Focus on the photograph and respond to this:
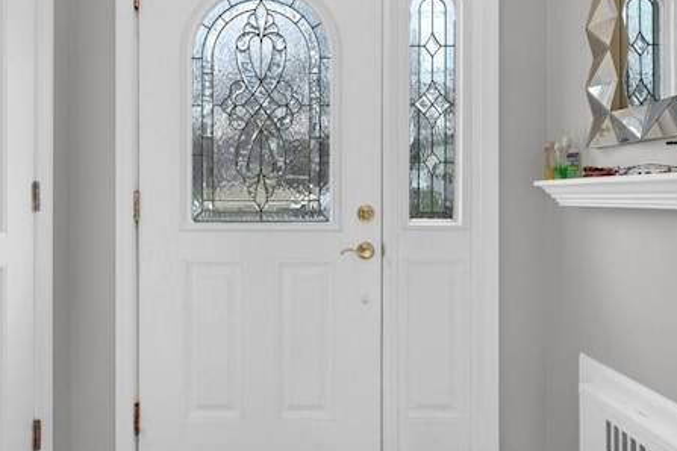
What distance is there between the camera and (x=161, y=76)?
2066mm

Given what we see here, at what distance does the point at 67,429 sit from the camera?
6.78 feet

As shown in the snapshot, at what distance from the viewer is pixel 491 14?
2.11 metres

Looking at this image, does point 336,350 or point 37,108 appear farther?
point 336,350

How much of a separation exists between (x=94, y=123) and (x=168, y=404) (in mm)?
1077

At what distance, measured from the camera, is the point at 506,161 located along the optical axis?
2.17 m

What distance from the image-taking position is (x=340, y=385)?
218 cm

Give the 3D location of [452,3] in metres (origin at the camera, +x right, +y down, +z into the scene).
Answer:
(0.42, -0.82, 2.15)

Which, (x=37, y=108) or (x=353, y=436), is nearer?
(x=37, y=108)

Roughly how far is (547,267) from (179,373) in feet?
4.62

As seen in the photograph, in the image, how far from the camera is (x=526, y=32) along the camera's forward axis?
215 cm

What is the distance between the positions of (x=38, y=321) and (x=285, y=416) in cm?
94

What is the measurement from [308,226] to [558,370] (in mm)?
1018

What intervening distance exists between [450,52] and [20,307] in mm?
1710

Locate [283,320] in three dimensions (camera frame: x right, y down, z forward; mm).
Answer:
(-205, 349, 2159)

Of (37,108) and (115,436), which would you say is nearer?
(37,108)

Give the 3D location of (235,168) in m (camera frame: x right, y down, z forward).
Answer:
(-0.39, -0.21, 2.13)

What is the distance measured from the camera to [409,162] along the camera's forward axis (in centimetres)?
216

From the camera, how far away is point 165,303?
6.97 feet

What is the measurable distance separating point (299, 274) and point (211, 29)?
3.17 ft

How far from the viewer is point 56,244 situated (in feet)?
6.37
